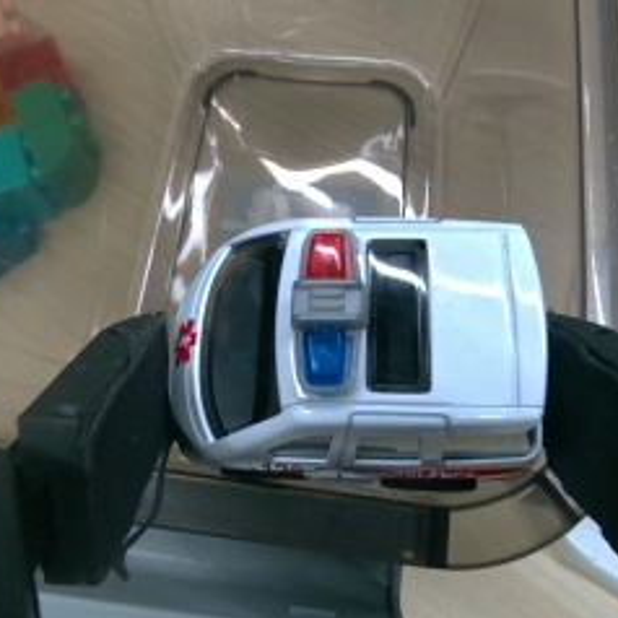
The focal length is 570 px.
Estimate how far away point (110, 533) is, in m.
0.071
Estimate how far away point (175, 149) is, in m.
0.272
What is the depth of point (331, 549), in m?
0.096
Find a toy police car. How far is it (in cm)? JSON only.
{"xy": [359, 370], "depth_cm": 7.8}
